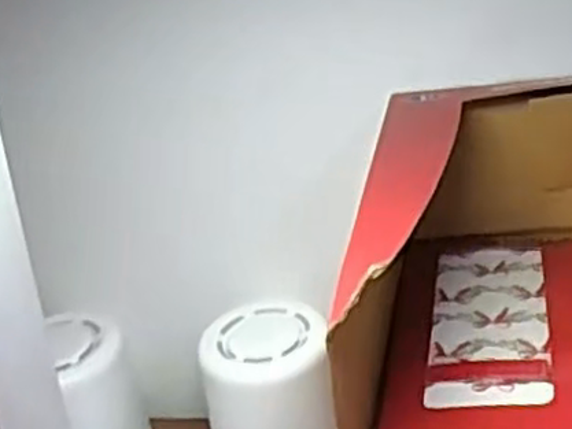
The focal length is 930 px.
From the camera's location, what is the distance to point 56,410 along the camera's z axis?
51.1 cm

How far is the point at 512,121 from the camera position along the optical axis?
512 mm

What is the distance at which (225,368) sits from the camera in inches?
22.09

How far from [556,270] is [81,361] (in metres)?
0.29

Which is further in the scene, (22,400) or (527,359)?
(22,400)

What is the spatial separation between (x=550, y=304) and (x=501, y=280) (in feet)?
0.13

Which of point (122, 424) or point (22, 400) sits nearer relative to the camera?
point (22, 400)

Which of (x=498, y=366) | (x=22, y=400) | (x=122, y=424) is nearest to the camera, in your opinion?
(x=498, y=366)

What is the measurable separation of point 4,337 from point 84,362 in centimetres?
11.8

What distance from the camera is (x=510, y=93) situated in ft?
1.65

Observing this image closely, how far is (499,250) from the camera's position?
1.768ft

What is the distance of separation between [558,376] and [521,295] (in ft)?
0.24

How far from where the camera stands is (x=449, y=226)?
0.53 meters

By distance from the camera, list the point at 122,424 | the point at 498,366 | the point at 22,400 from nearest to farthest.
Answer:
the point at 498,366
the point at 22,400
the point at 122,424

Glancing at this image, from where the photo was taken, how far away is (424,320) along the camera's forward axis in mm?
487

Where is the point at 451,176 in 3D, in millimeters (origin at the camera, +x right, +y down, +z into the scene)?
(93, -22, 520)

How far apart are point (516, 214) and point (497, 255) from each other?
1.05 inches

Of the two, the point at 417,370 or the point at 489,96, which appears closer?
the point at 417,370

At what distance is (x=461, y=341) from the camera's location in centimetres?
46.2

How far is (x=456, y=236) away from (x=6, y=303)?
0.824 ft

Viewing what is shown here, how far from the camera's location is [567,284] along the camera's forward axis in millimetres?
489

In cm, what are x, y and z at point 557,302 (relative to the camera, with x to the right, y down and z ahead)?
(13.9, 4.5, 47.5)

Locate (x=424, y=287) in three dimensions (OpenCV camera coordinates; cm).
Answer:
(7.7, 4.0, 51.5)
